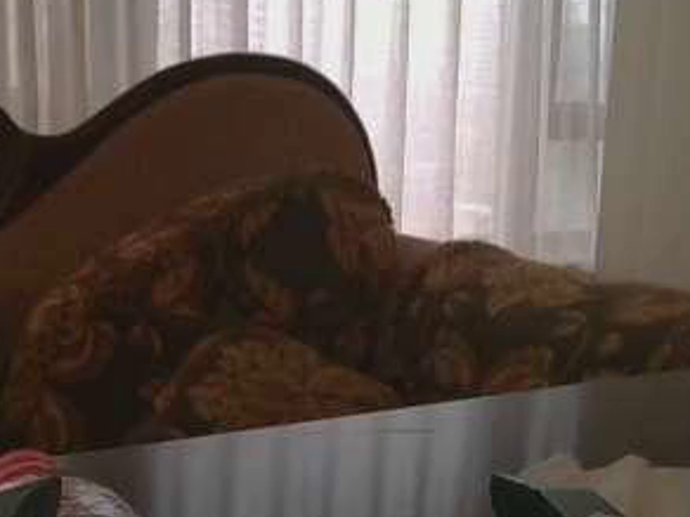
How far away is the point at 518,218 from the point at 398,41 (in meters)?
0.724

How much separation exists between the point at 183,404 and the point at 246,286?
10.37 inches

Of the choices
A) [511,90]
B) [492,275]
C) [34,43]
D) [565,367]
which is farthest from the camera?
[511,90]

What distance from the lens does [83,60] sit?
219.9 centimetres

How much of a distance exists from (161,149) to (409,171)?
1.221 metres

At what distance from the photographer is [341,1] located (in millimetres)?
2575

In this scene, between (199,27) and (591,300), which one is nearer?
(591,300)

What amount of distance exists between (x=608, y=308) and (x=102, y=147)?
0.889 metres

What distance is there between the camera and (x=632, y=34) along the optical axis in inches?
94.12

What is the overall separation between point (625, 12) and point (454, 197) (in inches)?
28.57

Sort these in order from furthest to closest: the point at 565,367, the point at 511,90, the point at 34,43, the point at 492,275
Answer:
the point at 511,90 → the point at 34,43 → the point at 492,275 → the point at 565,367

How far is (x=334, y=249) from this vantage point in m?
1.583

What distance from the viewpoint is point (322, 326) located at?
155.7 cm

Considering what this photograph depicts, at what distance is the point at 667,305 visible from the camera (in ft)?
4.245

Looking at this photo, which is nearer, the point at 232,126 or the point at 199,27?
the point at 232,126

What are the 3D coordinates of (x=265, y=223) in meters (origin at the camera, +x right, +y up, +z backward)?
(-0.133, 0.059, -1.538)

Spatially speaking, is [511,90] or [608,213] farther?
[511,90]

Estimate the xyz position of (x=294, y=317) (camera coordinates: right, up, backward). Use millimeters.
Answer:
(-86, -97, -1537)

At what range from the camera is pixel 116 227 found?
5.175 ft

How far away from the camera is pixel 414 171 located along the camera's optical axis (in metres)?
2.777

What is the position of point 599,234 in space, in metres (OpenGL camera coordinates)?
(0.654, 0.061, -2.522)

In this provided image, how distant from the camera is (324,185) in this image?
63.20 inches

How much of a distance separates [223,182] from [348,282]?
0.902ft
